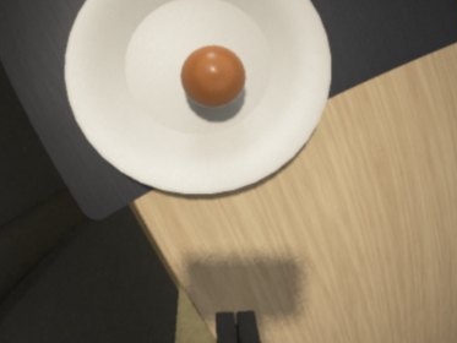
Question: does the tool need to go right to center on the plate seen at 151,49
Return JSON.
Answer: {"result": false}

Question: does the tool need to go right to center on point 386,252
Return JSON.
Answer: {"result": true}

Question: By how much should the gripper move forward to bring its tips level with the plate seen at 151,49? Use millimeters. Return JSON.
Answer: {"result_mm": 116}

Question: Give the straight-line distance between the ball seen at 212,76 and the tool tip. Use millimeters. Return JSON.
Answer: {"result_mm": 134}

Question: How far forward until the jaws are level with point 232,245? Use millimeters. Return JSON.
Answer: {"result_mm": 113}

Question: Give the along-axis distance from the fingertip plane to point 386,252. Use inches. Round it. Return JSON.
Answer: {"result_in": 5}

